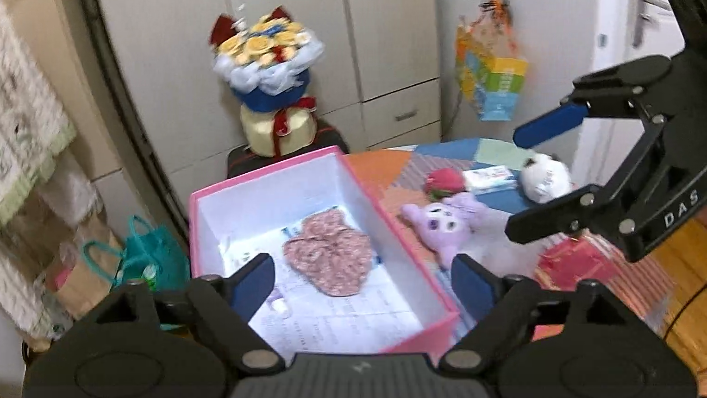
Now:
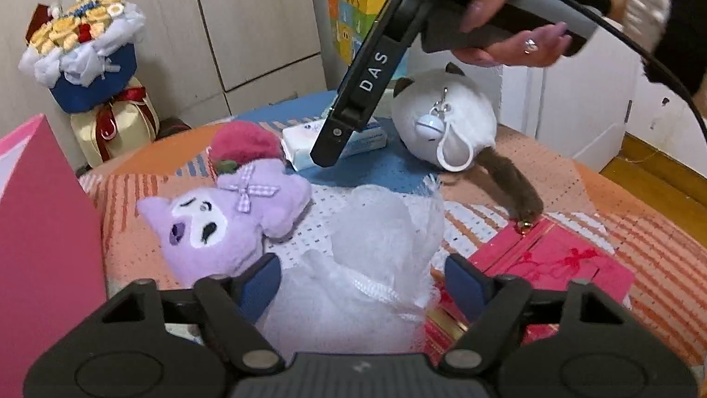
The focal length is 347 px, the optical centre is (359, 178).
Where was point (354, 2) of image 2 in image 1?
[482, 58]
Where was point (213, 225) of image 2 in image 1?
[453, 223]
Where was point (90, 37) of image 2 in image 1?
[284, 59]
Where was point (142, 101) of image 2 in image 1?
[312, 109]
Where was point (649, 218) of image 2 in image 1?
hidden
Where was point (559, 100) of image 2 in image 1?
[620, 151]
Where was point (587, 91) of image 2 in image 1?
hidden
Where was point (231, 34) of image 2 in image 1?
[372, 56]
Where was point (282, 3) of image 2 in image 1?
[414, 35]
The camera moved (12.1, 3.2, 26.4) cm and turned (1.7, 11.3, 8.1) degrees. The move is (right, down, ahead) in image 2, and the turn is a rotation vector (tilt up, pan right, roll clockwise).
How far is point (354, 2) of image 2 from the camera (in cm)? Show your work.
Match in image 1: (482, 58)
Lens distortion: too large to triangulate
Depth by eye ≈ 65.5 cm
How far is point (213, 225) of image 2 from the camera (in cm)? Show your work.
Match in image 1: (453, 223)
Lens distortion: too large to triangulate
Depth by eye ≈ 17.7 cm
